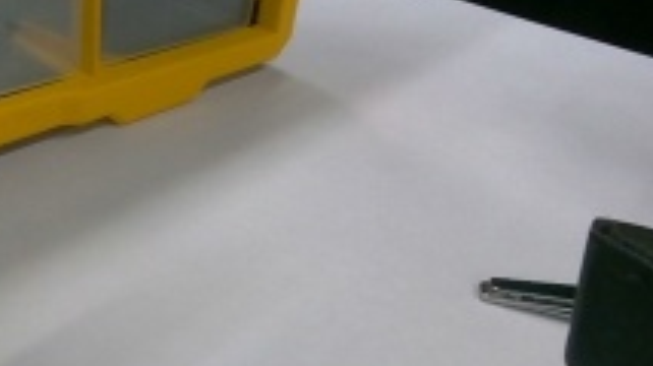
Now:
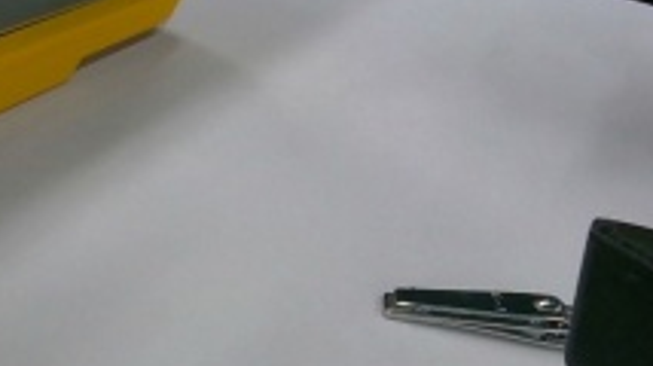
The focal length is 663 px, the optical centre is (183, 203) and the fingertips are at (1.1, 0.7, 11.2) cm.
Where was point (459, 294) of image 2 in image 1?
[546, 285]
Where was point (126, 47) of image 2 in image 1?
[242, 76]
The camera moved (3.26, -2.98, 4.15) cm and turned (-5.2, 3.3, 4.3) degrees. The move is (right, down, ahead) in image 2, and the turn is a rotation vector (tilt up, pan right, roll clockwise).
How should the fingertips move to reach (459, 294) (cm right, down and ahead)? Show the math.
In image 1: (546, 285)
Lens distortion: small
Without the rotation = (546, 285) rotated by (5.2, -3.3, -4.3) degrees = (499, 198)
Disparity in y = 198 - 294 = -96 px
Pixels from centre = 198 - 203 = -5 px
Depth = (focal length · move down - pixels from centre · move ahead) / disparity = (663 · (-2.98) - (-5) · 4.15) / (-96) = (-1975.74 - (-20.75)) / (-96) = -1954.99 / (-96) = 20.4 cm
Right of the camera = (x - centre x) · depth / focal length = (459 - 183) · 20.4 / 663 = 8.5 cm
Down from the camera = (y - centre y) · depth / focal length = (294 - 203) · 20.4 / 663 = 2.8 cm
Offset = (right, down, depth) - fingertips = (8.5, 2.8, 20.4) - (1.1, 0.7, 11.2) = (7.4, 2.1, 9.2) cm
Would closing now pinch that exact spot? no
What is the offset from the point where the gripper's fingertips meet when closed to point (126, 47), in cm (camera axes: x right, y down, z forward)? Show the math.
In image 1: (242, 76)
Lens distortion: small
Without the rotation = (242, 76) rotated by (5.2, -3.3, -4.3) degrees = (192, 10)
Disparity in x = 192 - 126 = 66 px
Pixels from centre = 192 - 183 = 9 px
Depth = (focal length · move right - pixels from centre · move ahead) / disparity = (663 · 3.26 - 9 · 4.15) / 66 = (2161.38 - 37.35) / 66 = 2124.03 / 66 = 32.2 cm
Right of the camera = (x - centre x) · depth / focal length = (126 - 183) · 32.2 / 663 = -2.8 cm
Down from the camera = (y - centre y) · depth / focal length = (47 - 203) · 32.2 / 663 = -7.6 cm
Offset = (right, down, depth) - fingertips = (-2.8, -7.6, 32.2) - (1.1, 0.7, 11.2) = (-3.9, -8.3, 21.0) cm
Would closing now pinch that exact spot? no
